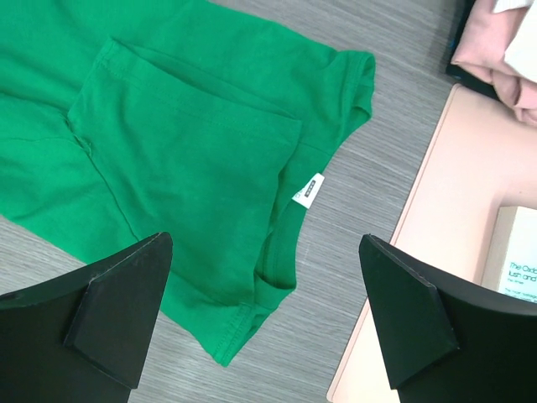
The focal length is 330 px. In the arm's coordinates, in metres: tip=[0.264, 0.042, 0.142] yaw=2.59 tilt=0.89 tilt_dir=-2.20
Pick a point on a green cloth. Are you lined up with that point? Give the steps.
Green cloth: pixel (179, 117)
Going straight down, the gripper lands at: (252, 226)
Offset right in the image ~ -0.058 m
Offset up in the image ~ 0.084 m
Image right, in the arm's axes = (cos(yaw), sin(yaw)) = (cos(2.59), sin(2.59)) = (-0.852, 0.524)
Image up, in the arm's axes = (-sin(yaw), cos(yaw)) = (-0.524, -0.852)
Move = offset right * image right + offset up * image up = -0.058 * (-0.852, 0.524) + 0.084 * (-0.524, -0.852) = (0.005, -0.102) m
Goal = tip + move = (0.264, 0.042) + (0.005, -0.102) = (0.269, -0.060) m
Length of the move = sqrt(0.005**2 + (-0.102)**2) = 0.102 m
Lined up (within 0.02 m)? 0.102 >= 0.02, so no
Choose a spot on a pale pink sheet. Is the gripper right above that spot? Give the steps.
Pale pink sheet: pixel (489, 34)
Going straight down, the gripper lands at: (252, 226)
Offset right in the image ~ 0.174 m
Offset up in the image ~ 0.146 m
Image right, in the arm's axes = (cos(yaw), sin(yaw)) = (cos(2.59), sin(2.59)) = (-0.852, 0.524)
Image up, in the arm's axes = (-sin(yaw), cos(yaw)) = (-0.524, -0.852)
Move = offset right * image right + offset up * image up = 0.174 * (-0.852, 0.524) + 0.146 * (-0.524, -0.852) = (-0.225, -0.033) m
Goal = tip + move = (0.264, 0.042) + (-0.225, -0.033) = (0.039, 0.009) m
Length of the move = sqrt((-0.225)**2 + (-0.033)**2) = 0.227 m
Lined up (within 0.02 m)? 0.227 >= 0.02, so no
